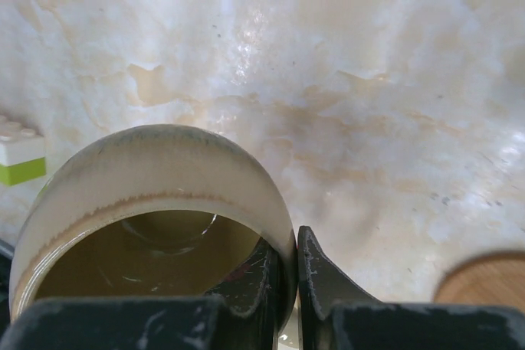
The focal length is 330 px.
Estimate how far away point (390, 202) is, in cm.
20.9
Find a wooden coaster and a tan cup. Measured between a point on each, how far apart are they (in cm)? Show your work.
Wooden coaster: pixel (519, 279), depth ≈ 19.5 cm
Tan cup: pixel (130, 250), depth ≈ 15.1 cm
Difference in the image plane ≈ 21.0 cm
Depth difference = 19.5 − 15.1 = 4.4 cm
Total distance = √(difference in the image plane² + depth difference²) = √(21.0² + 4.4²) = 21.5 cm
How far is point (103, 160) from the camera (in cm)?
10.2
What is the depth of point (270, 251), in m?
0.11
